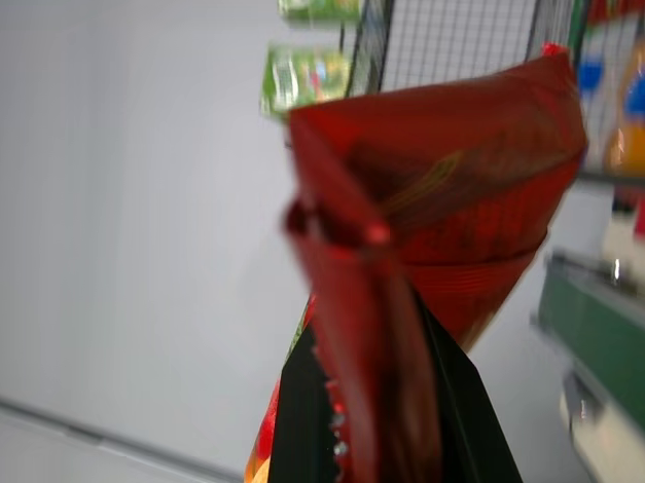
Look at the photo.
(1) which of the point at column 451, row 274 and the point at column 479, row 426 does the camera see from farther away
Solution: the point at column 451, row 274
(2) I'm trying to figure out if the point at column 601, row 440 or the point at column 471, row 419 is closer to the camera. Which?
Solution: the point at column 471, row 419
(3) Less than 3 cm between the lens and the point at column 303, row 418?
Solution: no
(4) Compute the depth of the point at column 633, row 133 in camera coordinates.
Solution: about 32.6 cm
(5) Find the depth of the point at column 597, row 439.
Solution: about 52.3 cm
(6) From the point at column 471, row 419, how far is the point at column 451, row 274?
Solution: about 4.2 cm
